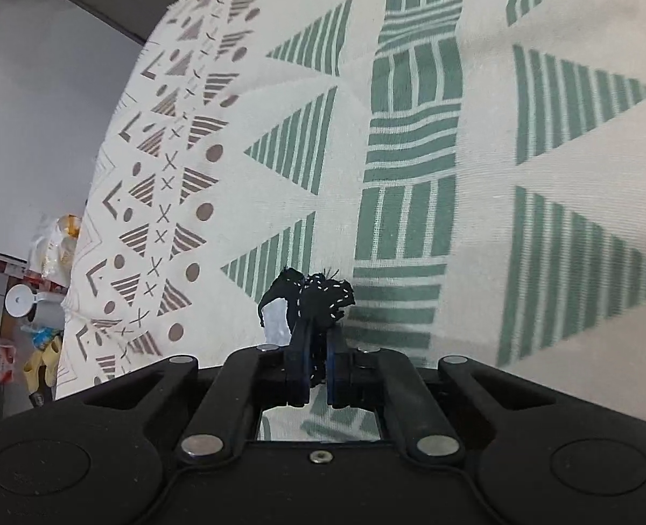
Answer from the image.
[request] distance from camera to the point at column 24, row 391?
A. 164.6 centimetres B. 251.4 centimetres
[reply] A.
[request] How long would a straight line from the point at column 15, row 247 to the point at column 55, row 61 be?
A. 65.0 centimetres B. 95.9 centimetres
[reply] A.
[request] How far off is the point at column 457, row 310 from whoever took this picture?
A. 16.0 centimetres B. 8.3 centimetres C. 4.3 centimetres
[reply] A.
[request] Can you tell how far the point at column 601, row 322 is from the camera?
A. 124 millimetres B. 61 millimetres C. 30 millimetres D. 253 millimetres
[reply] A.
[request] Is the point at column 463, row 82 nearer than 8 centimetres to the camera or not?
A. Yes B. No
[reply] B.
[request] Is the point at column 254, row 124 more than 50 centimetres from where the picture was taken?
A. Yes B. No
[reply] B.
